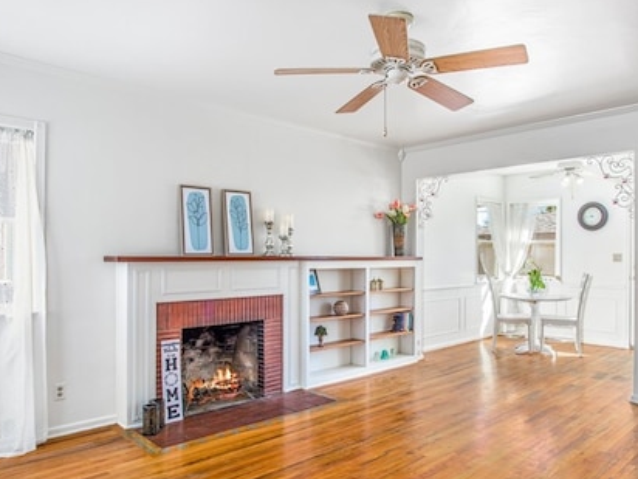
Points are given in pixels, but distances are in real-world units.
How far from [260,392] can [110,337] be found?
4.77ft

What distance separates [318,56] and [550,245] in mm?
5923

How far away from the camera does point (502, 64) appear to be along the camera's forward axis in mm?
2499

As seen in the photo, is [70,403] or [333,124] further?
[333,124]

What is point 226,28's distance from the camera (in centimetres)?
303

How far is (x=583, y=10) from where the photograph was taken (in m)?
2.66

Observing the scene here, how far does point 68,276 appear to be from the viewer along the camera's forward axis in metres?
3.78

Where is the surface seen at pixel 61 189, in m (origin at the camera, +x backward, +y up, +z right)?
(-3.78, 0.35, -1.89)

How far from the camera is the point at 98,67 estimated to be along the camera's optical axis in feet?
12.3

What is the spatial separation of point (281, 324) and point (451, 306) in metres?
3.38

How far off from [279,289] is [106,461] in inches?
81.8

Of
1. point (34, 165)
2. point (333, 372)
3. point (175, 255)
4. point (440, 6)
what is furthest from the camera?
point (333, 372)

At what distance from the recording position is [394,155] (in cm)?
639

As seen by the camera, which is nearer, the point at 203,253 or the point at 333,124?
the point at 203,253

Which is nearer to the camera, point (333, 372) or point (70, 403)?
point (70, 403)

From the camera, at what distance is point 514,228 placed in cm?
804

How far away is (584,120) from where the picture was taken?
4662mm

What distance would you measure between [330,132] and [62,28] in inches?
117

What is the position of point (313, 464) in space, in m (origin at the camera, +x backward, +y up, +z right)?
(-3.07, -1.44, -0.03)

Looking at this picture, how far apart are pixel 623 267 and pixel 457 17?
5.71 metres

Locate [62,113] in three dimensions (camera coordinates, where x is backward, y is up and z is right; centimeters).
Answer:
(-382, 91, -188)

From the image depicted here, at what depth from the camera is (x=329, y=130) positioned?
5.51 m

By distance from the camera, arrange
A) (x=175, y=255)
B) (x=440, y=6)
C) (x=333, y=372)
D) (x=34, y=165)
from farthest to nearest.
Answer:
(x=333, y=372) > (x=175, y=255) > (x=34, y=165) > (x=440, y=6)
